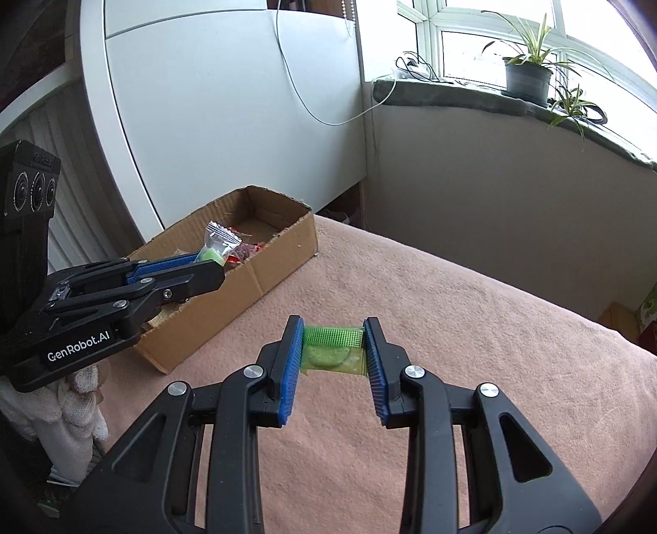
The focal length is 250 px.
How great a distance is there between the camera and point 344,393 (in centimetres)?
19.4

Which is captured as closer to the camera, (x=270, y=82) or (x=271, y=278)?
(x=271, y=278)

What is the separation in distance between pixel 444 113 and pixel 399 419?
68.1 centimetres

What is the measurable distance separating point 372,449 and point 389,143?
29.03 inches

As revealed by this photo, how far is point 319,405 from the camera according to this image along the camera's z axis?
0.616ft

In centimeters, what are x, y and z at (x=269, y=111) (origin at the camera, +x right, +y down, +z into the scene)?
(-11.9, -29.5, 43.0)

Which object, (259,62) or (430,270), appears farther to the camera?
(259,62)

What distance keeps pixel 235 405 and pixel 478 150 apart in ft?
2.273

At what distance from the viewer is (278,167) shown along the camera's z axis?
507 mm

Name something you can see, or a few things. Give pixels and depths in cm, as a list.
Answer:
- green packet [333, 349]: 11.0 cm

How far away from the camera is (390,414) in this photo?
65 millimetres

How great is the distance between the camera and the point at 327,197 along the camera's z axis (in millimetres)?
687

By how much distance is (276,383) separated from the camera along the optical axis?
72 mm

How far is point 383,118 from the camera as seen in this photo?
0.640 m

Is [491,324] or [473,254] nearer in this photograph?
[491,324]

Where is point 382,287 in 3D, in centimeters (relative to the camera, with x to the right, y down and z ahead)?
(5.9, 3.1, 27.8)

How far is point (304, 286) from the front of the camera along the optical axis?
294 mm

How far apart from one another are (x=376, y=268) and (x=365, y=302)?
54 millimetres
